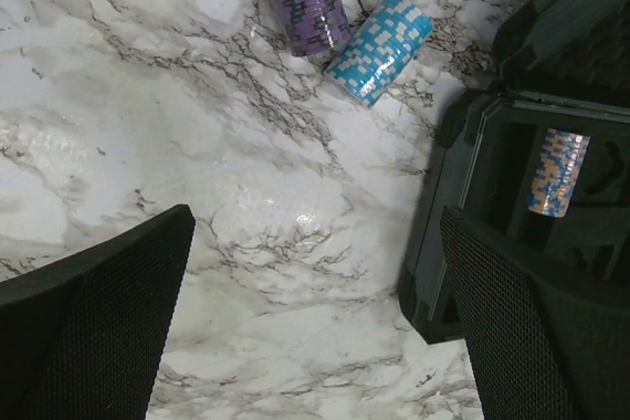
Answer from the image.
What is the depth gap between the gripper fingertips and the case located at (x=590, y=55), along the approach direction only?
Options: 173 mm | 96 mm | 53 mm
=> 173 mm
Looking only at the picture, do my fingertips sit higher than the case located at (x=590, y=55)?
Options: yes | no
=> no
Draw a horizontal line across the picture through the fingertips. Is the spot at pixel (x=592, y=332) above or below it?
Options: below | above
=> below
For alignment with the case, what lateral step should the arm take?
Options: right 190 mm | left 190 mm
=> right 190 mm
